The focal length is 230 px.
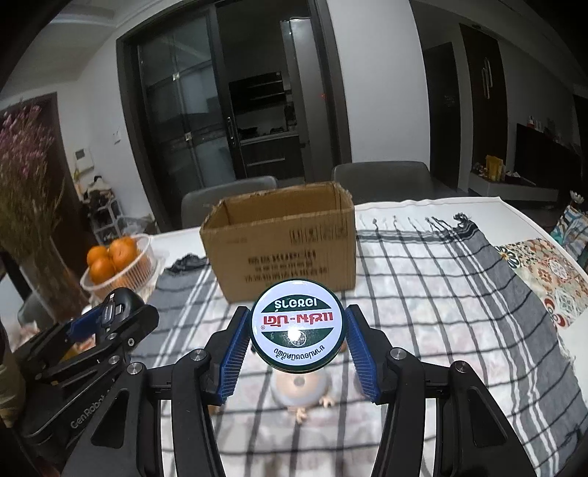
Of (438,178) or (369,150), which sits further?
(438,178)

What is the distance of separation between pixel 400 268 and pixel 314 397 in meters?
0.295

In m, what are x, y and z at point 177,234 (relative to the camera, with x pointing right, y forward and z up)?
(-0.419, 0.716, 0.065)

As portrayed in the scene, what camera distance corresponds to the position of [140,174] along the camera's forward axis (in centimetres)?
138.0

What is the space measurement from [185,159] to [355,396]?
176.6cm

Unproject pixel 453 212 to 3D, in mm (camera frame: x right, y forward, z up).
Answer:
(471, 560, 121)

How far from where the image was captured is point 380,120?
120.1 centimetres

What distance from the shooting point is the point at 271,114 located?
3.122m

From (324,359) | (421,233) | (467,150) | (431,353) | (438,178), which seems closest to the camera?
(324,359)

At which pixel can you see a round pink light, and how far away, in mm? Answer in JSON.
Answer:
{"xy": [300, 389], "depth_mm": 223}

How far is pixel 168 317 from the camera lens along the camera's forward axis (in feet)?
1.259

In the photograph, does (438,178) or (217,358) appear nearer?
(217,358)

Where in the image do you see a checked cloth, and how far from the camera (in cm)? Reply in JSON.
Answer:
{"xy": [441, 311], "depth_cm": 30.4}

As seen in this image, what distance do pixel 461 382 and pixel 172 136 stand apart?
186.6cm

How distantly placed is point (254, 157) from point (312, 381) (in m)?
3.447

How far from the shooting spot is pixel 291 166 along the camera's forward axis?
3.279m

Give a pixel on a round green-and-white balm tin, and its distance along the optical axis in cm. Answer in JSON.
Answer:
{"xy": [298, 332], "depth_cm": 10.0}

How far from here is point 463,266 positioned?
1.229 feet

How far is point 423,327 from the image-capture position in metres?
0.290

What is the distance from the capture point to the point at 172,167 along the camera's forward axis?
148.8 cm
